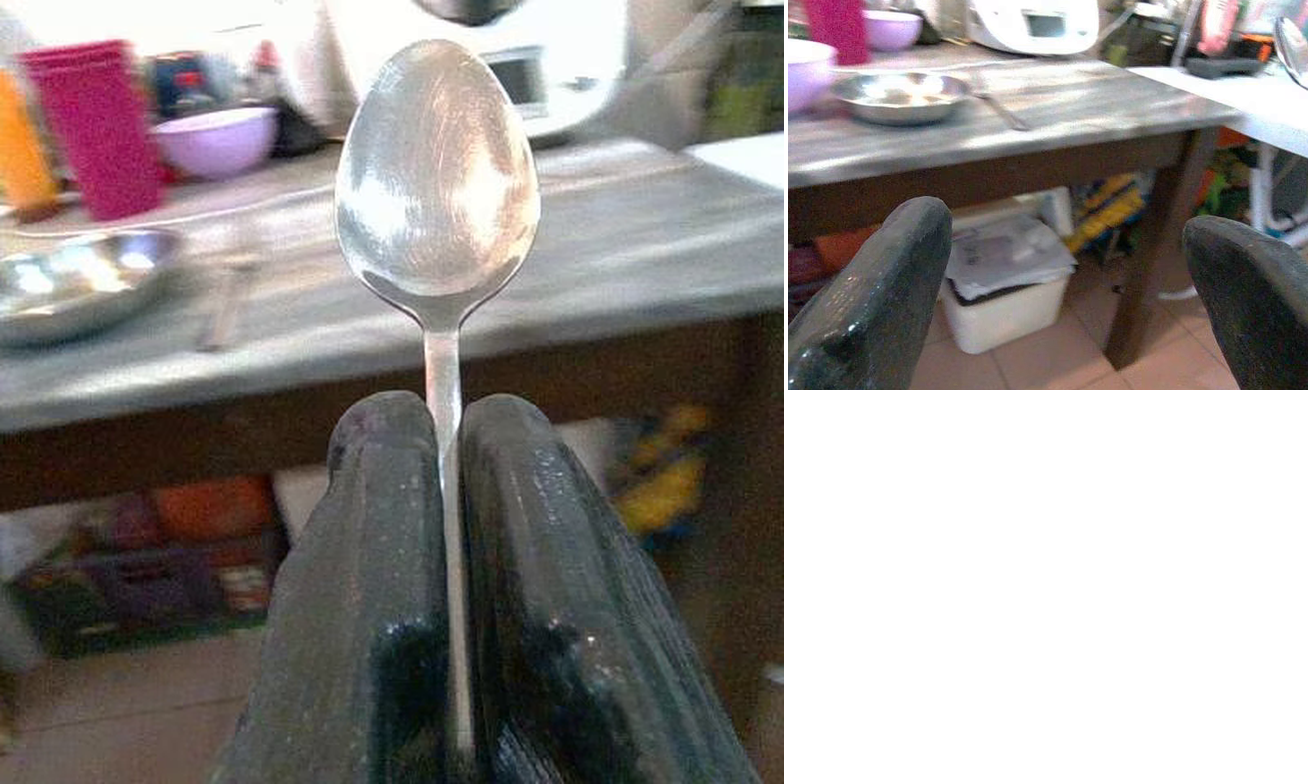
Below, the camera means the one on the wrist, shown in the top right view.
Query: Which is the far one, point (1261, 284) or the utensil at pixel (998, 109)?
Result: The utensil at pixel (998, 109).
Query: For this image, is the camera closer to point (1215, 320) or not, when compared with point (964, 349)?
Result: Yes.
Query: Depth of point (1072, 379) from the viewer?
Result: Approx. 91.9 cm.
Query: How much more depth does point (1061, 283) have than point (931, 41)?
Result: Approx. 13.0 cm.
Query: Distance of point (1012, 14) from the lens?
Result: Approx. 75.8 cm.
Query: Let me check the distance from point (931, 41) to point (1261, 284).
Result: Approx. 89.6 cm.
Query: Can you estimate how far the utensil at pixel (998, 109) is from point (964, 349)?
Result: Approx. 71.9 cm.
